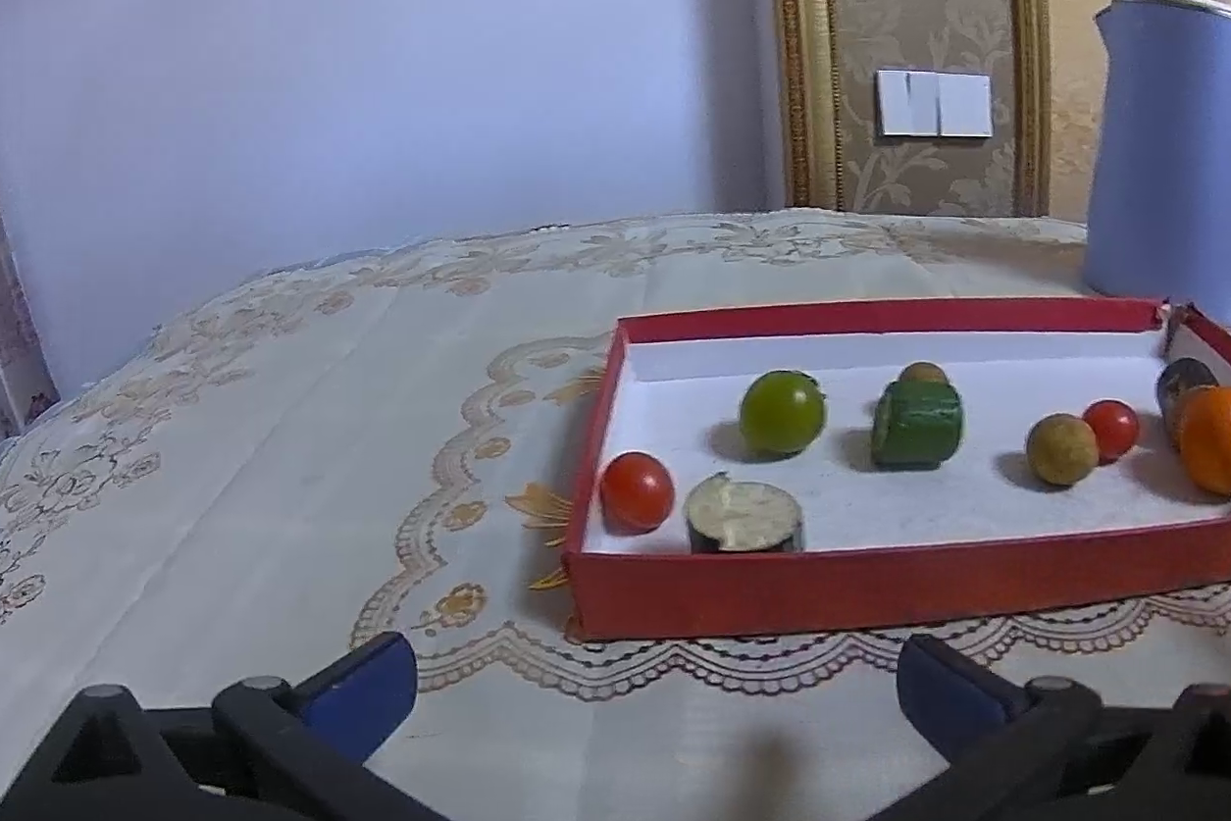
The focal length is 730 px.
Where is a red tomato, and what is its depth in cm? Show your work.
Position in the image: (637, 485)
Endpoints: (637, 452), (637, 533)
Size in pixels = 533 - 452 = 81 px
True size: about 2.8 cm
Distance from the camera = focal length * true size / size in pixels = 730 * 2.8 / 81 = 25.2 cm
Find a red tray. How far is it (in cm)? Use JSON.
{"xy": [702, 356], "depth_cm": 36.0}
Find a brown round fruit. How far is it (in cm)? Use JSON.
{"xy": [1061, 445], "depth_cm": 24.9}
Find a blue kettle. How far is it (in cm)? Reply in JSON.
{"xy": [1181, 210], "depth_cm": 37.5}
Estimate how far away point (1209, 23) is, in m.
0.305
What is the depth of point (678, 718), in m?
0.190
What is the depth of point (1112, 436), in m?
0.261
